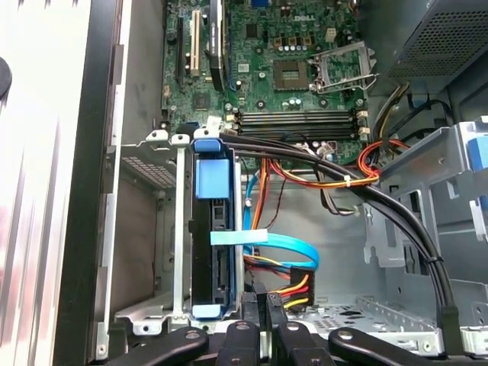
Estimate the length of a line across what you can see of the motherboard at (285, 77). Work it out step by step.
Physical size ≈ 24.8 cm
Edges: (163, 70), (367, 82)
Size in the image = sqrt((367 - 163)^2 + (82 - 70)^2) = 204 px
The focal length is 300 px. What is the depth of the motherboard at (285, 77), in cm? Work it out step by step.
Distance = focal length * physical size / size in the image = 300 * 24.8 / 204 = 36.5 cm
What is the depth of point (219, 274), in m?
0.192
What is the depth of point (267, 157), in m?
0.282
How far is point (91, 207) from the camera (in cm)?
18.0
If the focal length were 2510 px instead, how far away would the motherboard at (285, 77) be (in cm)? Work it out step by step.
Distance = focal length * physical size / size in the image = 2510 * 24.8 / 204 = 305.1 cm
